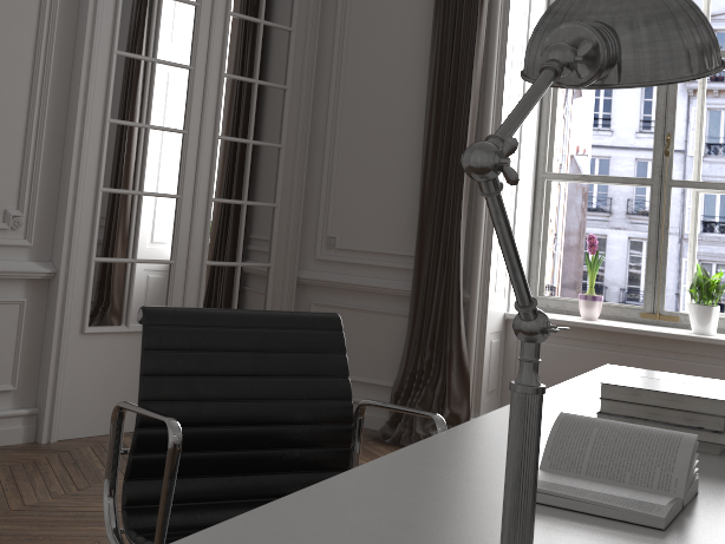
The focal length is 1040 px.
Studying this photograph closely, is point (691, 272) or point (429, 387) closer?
point (429, 387)

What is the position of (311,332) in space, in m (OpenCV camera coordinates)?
(-0.11, 0.13, 2.36)

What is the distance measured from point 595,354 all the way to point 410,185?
1343 mm

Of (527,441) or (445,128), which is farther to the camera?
(445,128)

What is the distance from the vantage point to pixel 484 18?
5477mm

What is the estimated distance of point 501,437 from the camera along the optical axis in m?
2.06

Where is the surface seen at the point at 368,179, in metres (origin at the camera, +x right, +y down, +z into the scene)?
(0.04, -0.52, 5.90)

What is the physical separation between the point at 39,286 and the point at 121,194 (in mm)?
583

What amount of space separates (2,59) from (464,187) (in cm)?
241

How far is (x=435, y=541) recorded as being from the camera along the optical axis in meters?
1.36

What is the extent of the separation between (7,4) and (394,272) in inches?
98.6

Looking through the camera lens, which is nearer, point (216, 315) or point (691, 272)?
point (216, 315)

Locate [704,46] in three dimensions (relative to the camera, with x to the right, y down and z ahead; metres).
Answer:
(0.36, -0.24, 1.10)

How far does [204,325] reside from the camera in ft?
7.34

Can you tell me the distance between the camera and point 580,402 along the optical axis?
257 cm

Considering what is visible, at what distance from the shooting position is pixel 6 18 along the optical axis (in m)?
4.52

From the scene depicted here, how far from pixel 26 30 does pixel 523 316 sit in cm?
415

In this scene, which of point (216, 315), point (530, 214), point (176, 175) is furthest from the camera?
point (530, 214)

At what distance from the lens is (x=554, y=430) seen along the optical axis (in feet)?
5.83

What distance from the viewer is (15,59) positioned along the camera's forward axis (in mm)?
4584

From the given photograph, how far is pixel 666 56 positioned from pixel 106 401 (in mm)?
4414

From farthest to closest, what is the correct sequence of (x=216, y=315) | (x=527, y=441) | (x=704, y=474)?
(x=216, y=315), (x=704, y=474), (x=527, y=441)

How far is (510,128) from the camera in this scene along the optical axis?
0.90 m
